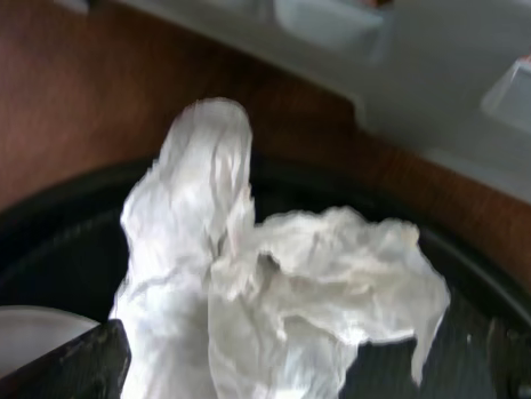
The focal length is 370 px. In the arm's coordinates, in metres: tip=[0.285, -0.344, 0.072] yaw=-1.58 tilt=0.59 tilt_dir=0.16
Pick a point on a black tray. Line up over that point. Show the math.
Black tray: pixel (43, 257)
Where the gripper would land: (319, 312)
Gap right in the picture ≈ -0.142 m
Gap up in the picture ≈ 0.019 m
Picture right, in the arm's axes = (cos(yaw), sin(yaw)) = (cos(-1.58), sin(-1.58)) = (-0.009, -1.000)
Picture up, in the arm's axes = (-sin(yaw), cos(yaw)) = (1.000, -0.009)
Move = gap right × picture right + gap up × picture up = -0.142 × (-0.009, -1.000) + 0.019 × (1.000, -0.009) = (0.020, 0.142) m
Goal = tip + move = (0.285, -0.344) + (0.020, 0.142) = (0.305, -0.202) m
Length of the move = √(0.020² + 0.142²) = 0.143 m
Lined up before moving (within 0.02 m)? 0.143 ≥ 0.02, so no
